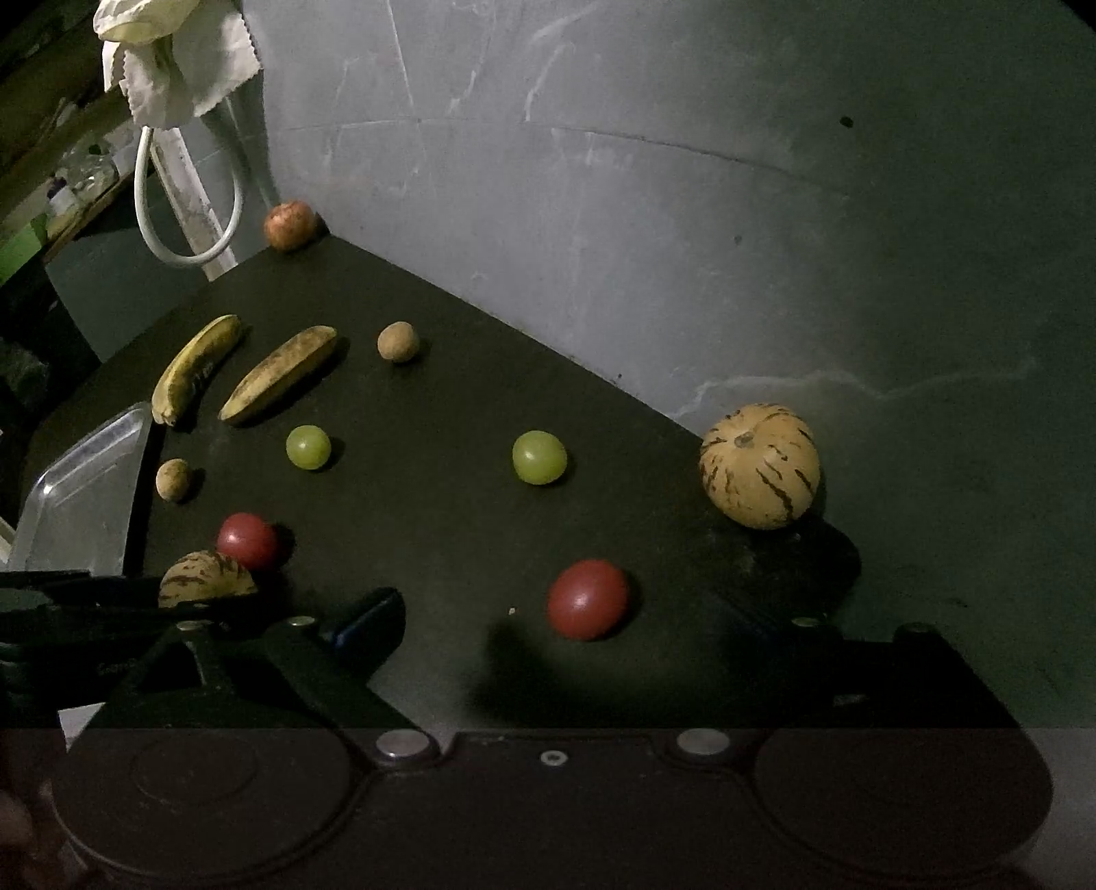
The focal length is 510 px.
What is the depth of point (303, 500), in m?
0.27
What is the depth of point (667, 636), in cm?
19.6
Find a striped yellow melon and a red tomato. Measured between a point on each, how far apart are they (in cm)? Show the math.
Striped yellow melon: at (759, 459), depth ≈ 18.8 cm
Red tomato: at (588, 598), depth ≈ 18.6 cm
Offset in the image plane ≈ 8.4 cm
Depth offset = 18.8 − 18.6 = 0.2 cm
Total distance = √(offset in the image plane² + depth offset²) = √(8.4² + 0.2²) = 8.4 cm
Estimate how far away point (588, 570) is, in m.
0.19
